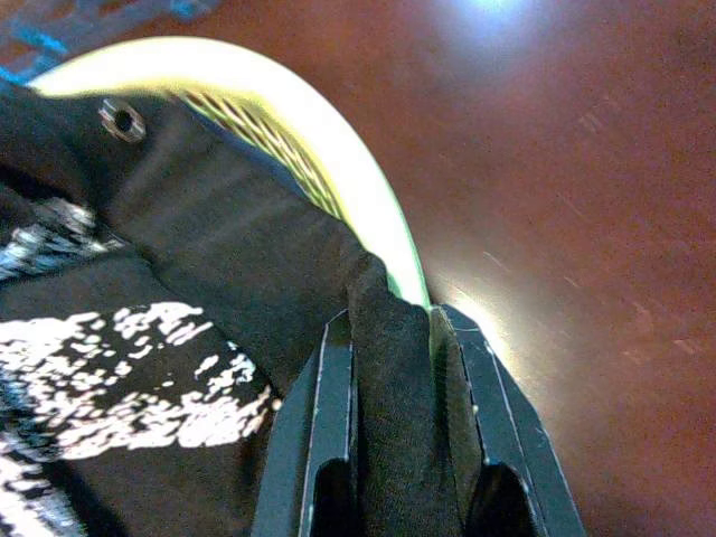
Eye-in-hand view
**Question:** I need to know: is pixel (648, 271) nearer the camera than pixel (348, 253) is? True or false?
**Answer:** False

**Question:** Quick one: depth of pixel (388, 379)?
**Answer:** Approximately 8.6 centimetres

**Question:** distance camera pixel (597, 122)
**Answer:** Approximately 23.2 centimetres

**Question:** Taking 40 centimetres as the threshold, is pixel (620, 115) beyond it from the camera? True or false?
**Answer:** False

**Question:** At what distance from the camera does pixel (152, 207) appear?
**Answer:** Approximately 14.6 centimetres

